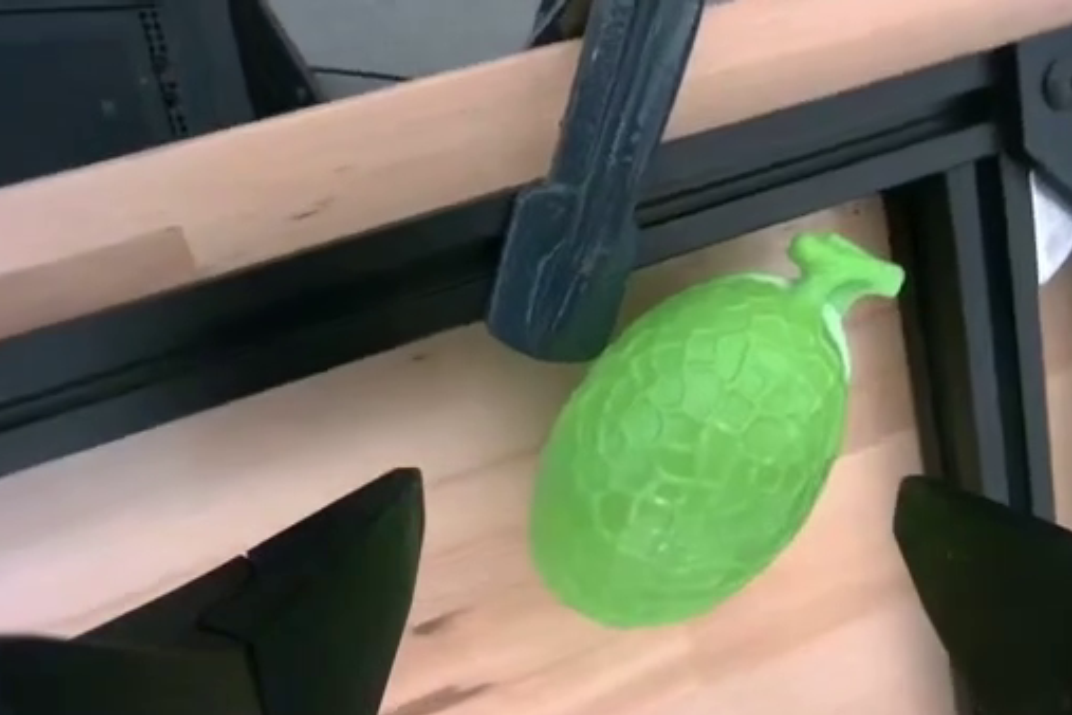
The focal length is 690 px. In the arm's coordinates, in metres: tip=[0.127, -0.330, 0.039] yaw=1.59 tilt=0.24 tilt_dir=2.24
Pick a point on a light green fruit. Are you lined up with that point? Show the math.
Light green fruit: at (694, 466)
Where the gripper would land: (646, 484)
Offset right in the picture ~ 0.008 m
Offset up in the picture ~ 0.003 m
Picture right, in the arm's axes = (cos(yaw), sin(yaw)) = (cos(1.59), sin(1.59)) = (-0.019, 1.000)
Picture up, in the arm's axes = (-sin(yaw), cos(yaw)) = (-1.000, -0.019)
Move = offset right * picture right + offset up * picture up = 0.008 * (-0.019, 1.000) + 0.003 * (-1.000, -0.019) = (-0.003, 0.008) m
New position = tip + move = (0.127, -0.330) + (-0.003, 0.008) = (0.124, -0.322) m
Length of the move = sqrt((-0.003)**2 + 0.008**2) = 0.009 m
Lined up (within 0.02 m)? 0.009 < 0.02, so yes
